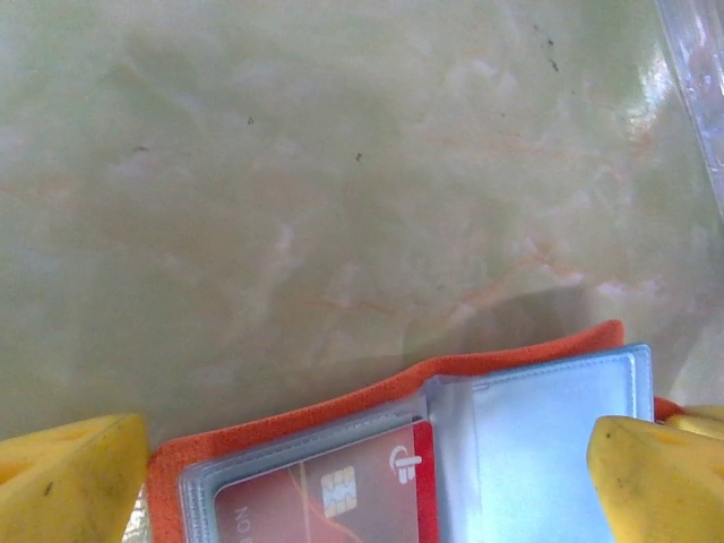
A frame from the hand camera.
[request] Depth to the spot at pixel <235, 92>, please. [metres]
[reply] 0.101
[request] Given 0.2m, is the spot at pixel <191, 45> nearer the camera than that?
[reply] Yes.
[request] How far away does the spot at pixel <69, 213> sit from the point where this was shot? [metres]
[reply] 0.089
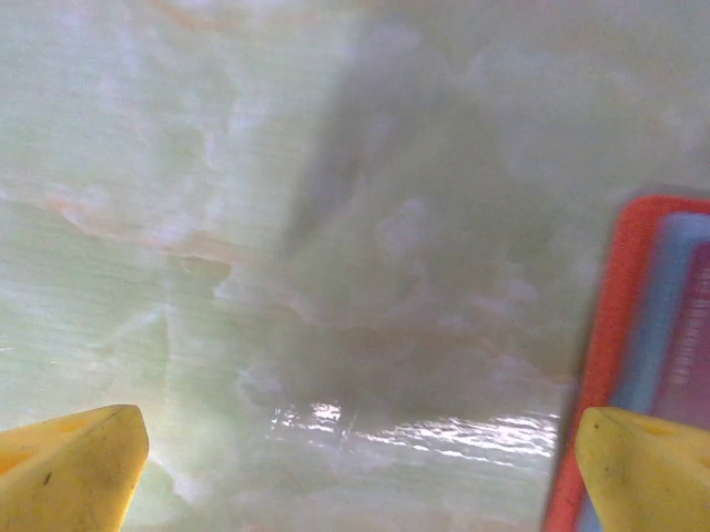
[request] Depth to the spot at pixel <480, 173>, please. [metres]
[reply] 0.102
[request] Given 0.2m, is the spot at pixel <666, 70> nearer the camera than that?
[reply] Yes.
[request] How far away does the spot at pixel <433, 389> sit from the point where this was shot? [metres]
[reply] 0.109
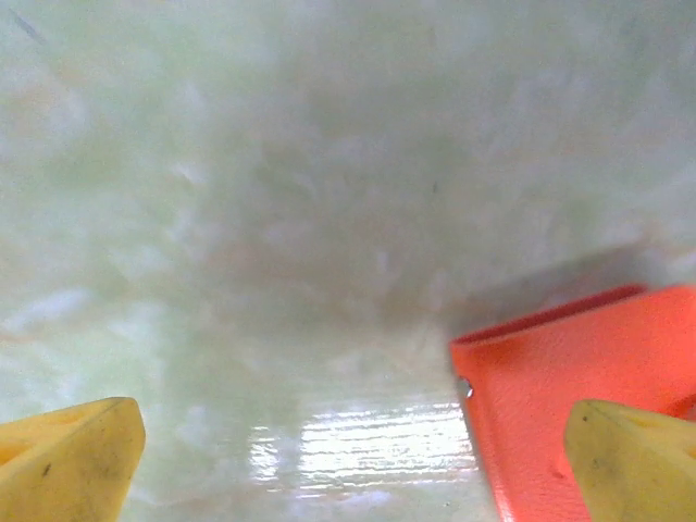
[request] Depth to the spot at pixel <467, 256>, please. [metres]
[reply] 0.140
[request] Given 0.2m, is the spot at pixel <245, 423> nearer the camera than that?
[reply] Yes.
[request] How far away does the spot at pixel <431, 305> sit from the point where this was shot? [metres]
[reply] 0.141
